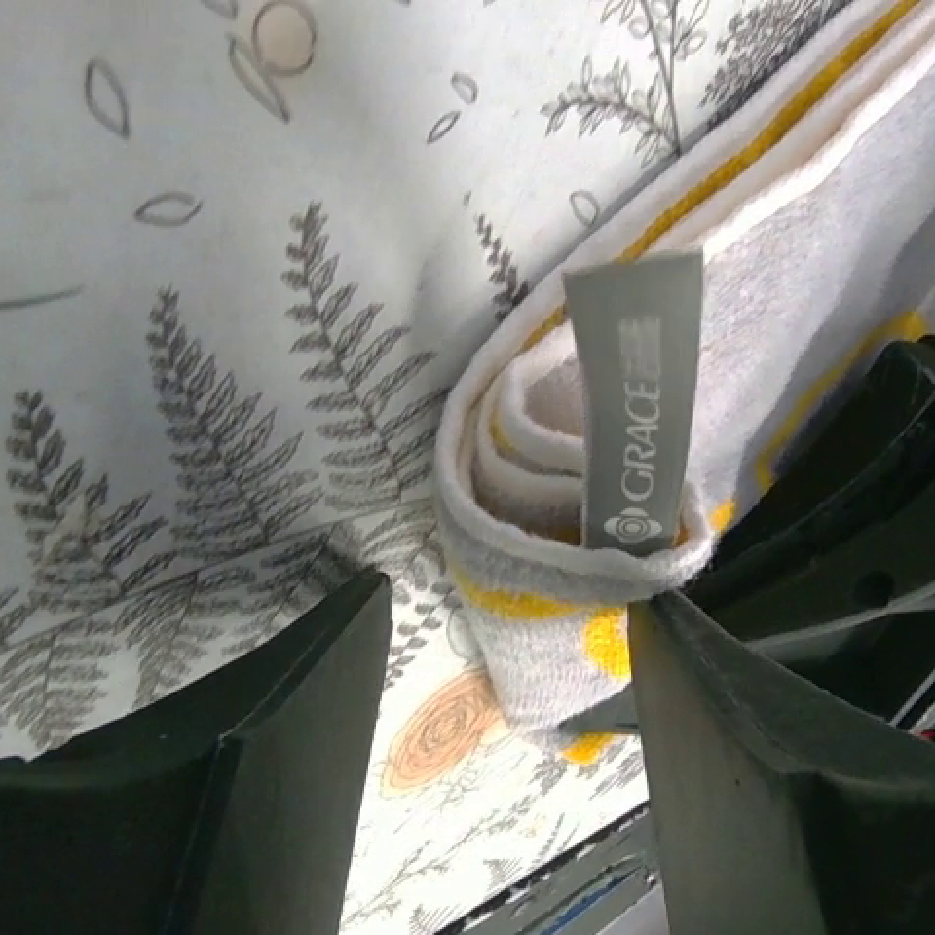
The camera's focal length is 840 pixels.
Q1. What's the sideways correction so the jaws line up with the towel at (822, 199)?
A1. 5.8 cm right.

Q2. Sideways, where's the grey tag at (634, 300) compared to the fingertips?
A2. 1.6 cm right.

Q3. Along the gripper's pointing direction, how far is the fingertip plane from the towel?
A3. 5.8 cm.

